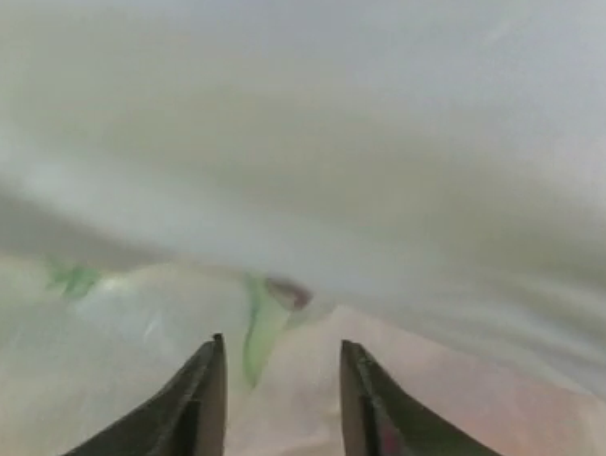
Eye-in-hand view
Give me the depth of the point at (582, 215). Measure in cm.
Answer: About 28.9 cm
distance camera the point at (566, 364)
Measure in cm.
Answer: About 30.1 cm
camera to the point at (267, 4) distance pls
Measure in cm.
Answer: About 23.8 cm
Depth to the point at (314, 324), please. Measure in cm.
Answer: About 27.0 cm
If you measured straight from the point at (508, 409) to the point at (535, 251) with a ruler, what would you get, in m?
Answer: About 0.076 m
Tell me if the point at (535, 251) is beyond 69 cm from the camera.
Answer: No
